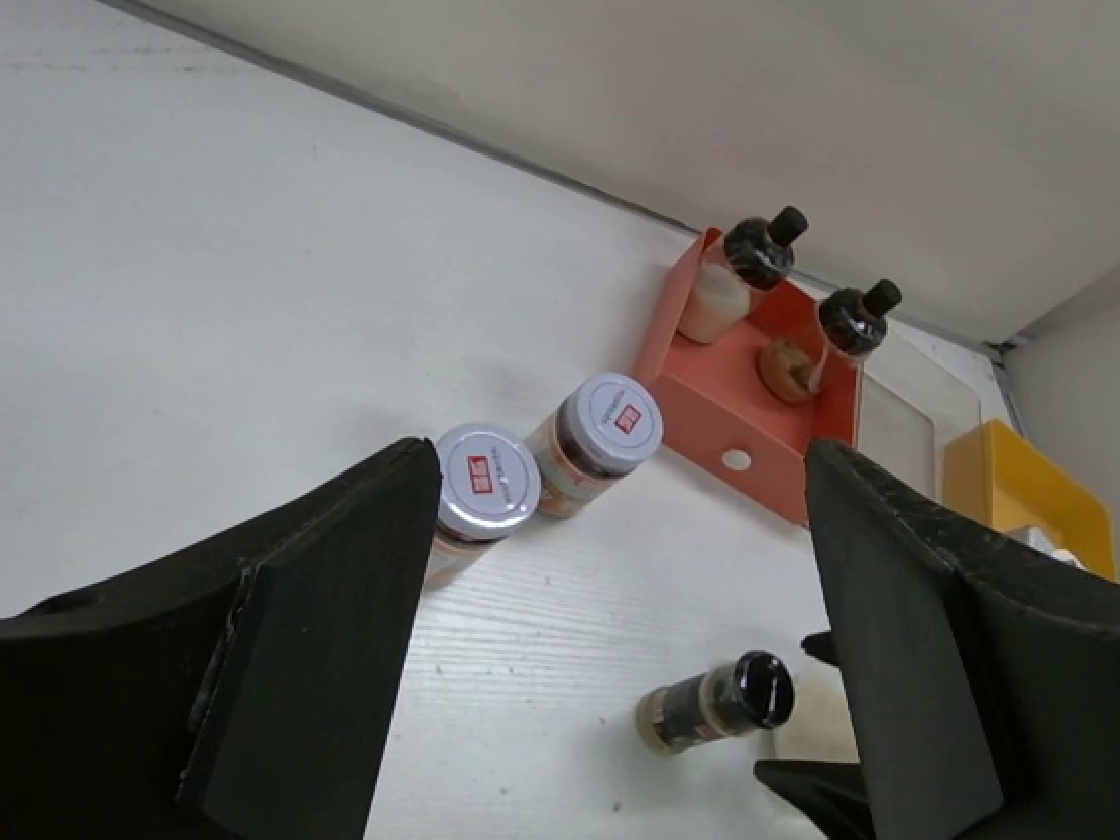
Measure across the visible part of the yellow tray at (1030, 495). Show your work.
Actual span ~ 19.1 cm
Edges: (947, 450), (1110, 532)
Span in the image = sqrt((1110 - 947)**2 + (532 - 450)**2) = 182 px
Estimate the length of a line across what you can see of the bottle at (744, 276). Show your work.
Actual span ~ 5.8 cm
Edges: (714, 244), (762, 295)
Span in the image = sqrt((762 - 714)**2 + (295 - 244)**2) = 70 px
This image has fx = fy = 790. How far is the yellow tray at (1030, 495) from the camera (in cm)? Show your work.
Distance from the camera = focal length * actual span / span in the image = 790 * 19.1 / 182 = 82.9 cm
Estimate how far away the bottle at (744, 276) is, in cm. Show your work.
Distance from the camera = focal length * actual span / span in the image = 790 * 5.8 / 70 = 65.5 cm
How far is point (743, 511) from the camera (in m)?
0.627
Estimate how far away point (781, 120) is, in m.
0.694
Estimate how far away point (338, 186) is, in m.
0.566
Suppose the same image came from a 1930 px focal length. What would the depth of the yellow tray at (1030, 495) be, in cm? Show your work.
Distance from the camera = focal length * actual span / span in the image = 1930 * 19.1 / 182 = 202.5 cm
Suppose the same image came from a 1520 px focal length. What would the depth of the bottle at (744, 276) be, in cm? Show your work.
Distance from the camera = focal length * actual span / span in the image = 1520 * 5.8 / 70 = 125.9 cm
